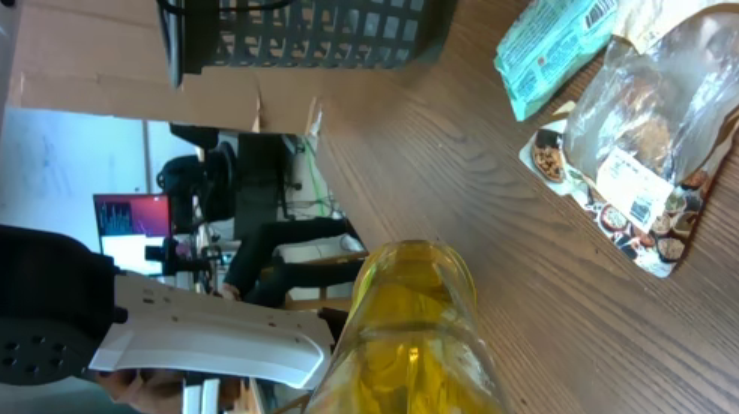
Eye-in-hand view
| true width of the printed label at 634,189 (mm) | 34 |
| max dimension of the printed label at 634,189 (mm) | 52 |
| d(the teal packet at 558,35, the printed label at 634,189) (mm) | 148 |
